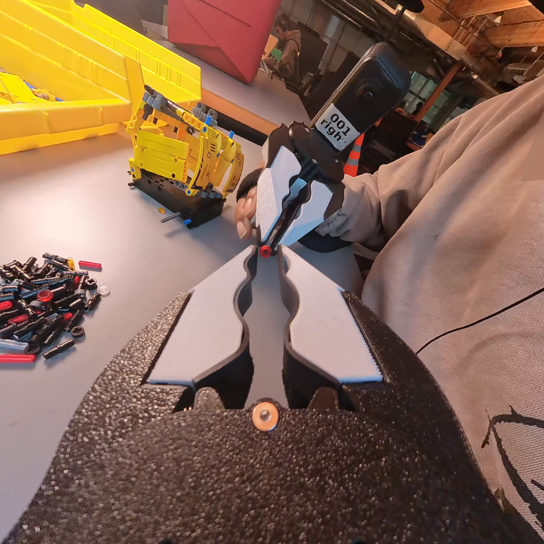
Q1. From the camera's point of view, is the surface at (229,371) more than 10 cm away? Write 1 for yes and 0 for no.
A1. 0

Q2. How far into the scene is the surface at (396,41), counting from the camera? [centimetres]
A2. 448.4

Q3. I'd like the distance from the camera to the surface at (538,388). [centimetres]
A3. 14.1

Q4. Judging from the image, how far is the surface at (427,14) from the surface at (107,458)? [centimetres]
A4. 731.8

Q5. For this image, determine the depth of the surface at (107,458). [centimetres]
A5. 4.7

